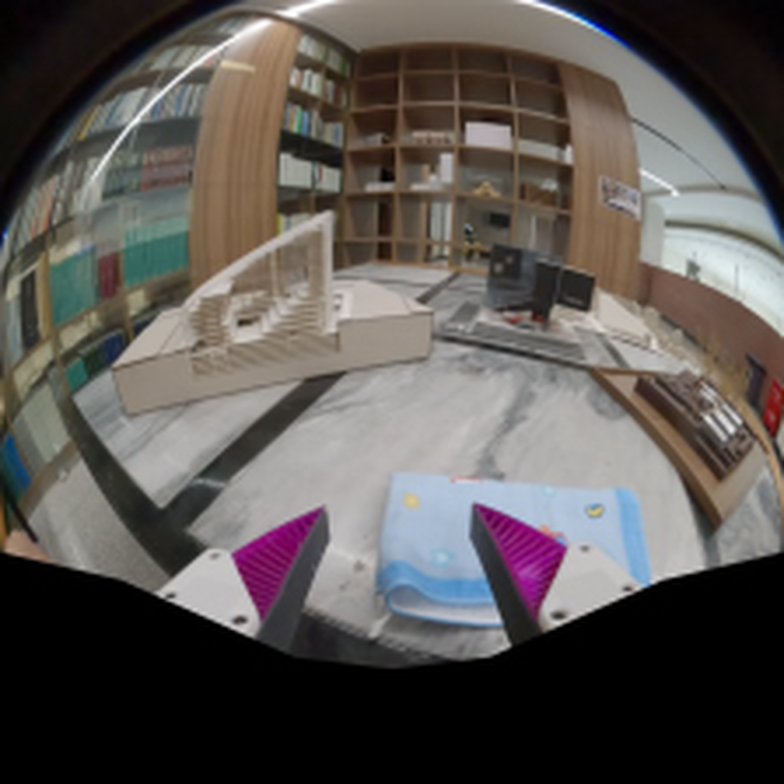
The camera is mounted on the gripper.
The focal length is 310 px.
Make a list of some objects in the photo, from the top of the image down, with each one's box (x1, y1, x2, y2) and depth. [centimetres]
- white box: [438, 154, 455, 186], 220.1 cm
- white box: [280, 154, 315, 189], 192.0 cm
- white box: [315, 164, 343, 192], 232.3 cm
- white architectural model: [112, 214, 434, 413], 43.6 cm
- light blue folded cloth: [378, 472, 651, 626], 19.3 cm

